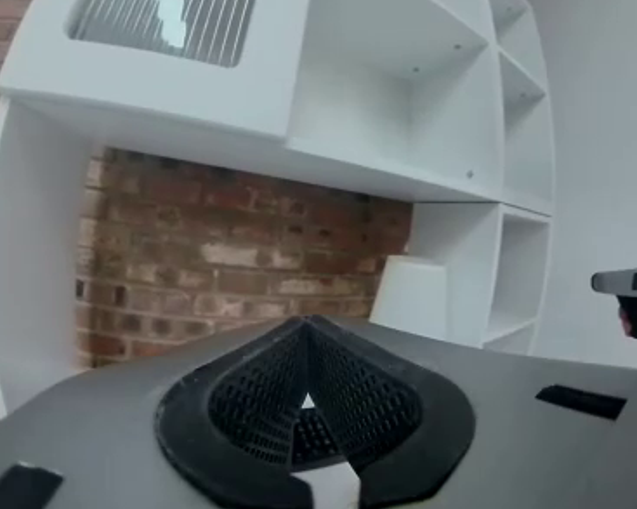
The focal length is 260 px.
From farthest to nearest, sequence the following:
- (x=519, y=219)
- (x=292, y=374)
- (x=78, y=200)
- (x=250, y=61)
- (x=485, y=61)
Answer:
(x=519, y=219) > (x=485, y=61) > (x=78, y=200) > (x=250, y=61) > (x=292, y=374)

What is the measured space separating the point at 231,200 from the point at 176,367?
49.0cm

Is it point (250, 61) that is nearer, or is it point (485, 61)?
point (250, 61)

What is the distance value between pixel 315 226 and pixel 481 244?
0.349 metres

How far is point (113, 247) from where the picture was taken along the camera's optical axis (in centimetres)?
44.5

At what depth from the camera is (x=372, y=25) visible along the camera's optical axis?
1.236ft

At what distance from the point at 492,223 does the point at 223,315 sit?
56.4 cm

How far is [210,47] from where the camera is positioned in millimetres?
185

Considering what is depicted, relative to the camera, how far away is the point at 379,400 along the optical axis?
0.267 feet

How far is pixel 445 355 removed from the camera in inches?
3.25

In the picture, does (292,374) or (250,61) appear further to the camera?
(250,61)

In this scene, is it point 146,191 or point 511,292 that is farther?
point 511,292

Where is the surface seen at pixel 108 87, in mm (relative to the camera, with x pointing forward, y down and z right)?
(154, -133, -181)

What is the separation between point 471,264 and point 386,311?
0.610ft

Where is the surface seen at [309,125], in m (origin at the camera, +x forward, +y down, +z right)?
(0.492, -0.259, -0.015)

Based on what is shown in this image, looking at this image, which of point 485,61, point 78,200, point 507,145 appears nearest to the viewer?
point 78,200

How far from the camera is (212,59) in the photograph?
0.188 m

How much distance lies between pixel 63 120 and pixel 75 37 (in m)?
0.118

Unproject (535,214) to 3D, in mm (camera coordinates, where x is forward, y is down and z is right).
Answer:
(492, -61, 473)

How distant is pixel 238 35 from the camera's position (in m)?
0.190

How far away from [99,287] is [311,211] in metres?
0.486

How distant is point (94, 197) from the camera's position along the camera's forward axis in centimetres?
40.9

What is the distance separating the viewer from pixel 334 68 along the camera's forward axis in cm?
48.4
